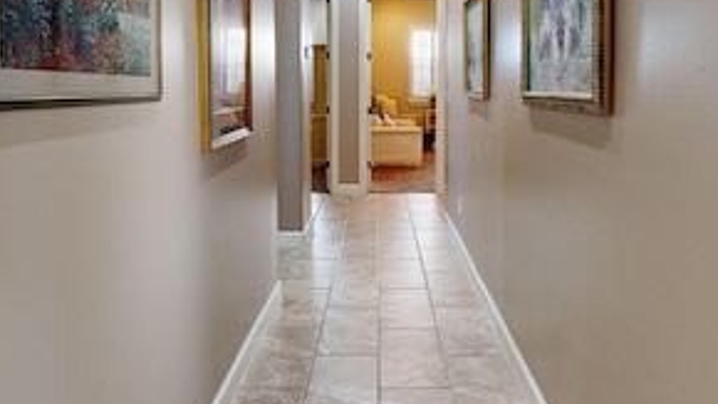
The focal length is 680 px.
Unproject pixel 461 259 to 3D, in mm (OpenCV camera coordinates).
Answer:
(694, 365, 4618)

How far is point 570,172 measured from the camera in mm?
2054

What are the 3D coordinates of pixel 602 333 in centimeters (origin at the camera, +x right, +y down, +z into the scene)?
(63, 33, 179)

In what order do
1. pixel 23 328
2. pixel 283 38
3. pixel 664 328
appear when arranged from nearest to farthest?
1. pixel 23 328
2. pixel 664 328
3. pixel 283 38

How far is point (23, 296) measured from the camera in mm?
1150

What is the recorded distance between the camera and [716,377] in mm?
1211

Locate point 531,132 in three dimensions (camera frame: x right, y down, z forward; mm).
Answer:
(665, -275, 2595)

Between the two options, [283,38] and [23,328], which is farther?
[283,38]

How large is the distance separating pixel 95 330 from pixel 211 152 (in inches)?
37.2

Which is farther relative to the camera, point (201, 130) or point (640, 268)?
point (201, 130)

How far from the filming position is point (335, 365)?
304 cm

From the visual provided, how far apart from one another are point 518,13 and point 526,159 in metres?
0.61

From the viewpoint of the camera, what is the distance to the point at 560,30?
2041 millimetres

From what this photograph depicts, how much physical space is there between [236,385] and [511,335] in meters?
1.17

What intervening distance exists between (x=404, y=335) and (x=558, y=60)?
5.68ft

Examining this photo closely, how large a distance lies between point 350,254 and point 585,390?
3024mm

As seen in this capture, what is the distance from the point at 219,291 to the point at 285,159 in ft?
8.73

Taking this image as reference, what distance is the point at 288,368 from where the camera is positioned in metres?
3.02

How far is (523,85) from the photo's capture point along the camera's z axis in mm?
2591

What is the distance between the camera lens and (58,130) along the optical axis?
1223 mm

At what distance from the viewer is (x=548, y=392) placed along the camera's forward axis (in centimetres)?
237

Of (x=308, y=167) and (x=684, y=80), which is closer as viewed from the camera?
(x=684, y=80)

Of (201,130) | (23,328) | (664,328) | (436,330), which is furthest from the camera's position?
(436,330)
